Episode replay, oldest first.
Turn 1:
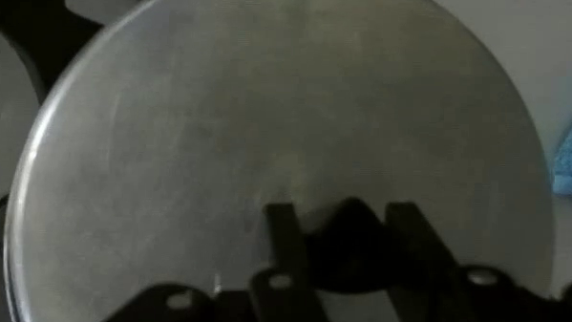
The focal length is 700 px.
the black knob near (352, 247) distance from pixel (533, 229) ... 2.6 inches
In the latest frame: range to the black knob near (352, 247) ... 6.6 inches
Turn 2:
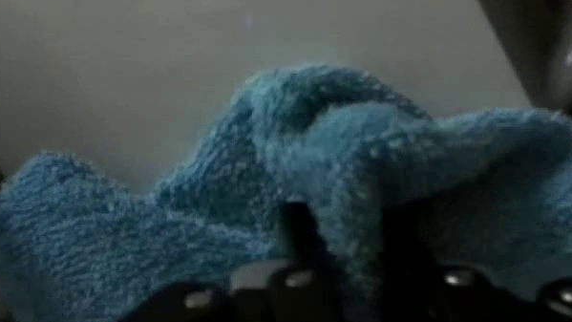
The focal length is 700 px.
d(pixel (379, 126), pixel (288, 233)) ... 1.2 inches
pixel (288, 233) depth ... 6.0 inches
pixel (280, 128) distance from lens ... 6.5 inches
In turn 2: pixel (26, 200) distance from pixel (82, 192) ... 0.6 inches
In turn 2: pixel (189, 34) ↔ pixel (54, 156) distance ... 2.0 inches
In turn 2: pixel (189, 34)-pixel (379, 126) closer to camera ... pixel (379, 126)
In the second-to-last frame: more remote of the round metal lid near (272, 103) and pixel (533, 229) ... pixel (533, 229)
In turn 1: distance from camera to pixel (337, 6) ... 7.4 inches
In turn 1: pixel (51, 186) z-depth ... 6.4 inches
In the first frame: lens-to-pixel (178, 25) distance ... 6.9 inches
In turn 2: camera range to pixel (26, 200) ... 6.8 inches
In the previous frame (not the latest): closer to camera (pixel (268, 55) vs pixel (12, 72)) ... pixel (268, 55)
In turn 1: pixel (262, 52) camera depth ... 7.1 inches
